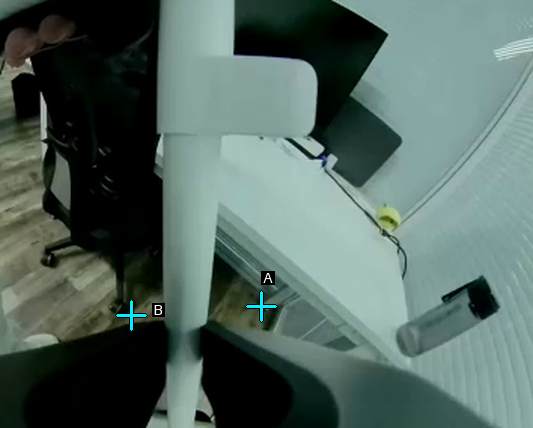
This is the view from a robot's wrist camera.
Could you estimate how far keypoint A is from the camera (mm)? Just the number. 1278
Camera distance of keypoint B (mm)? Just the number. 796
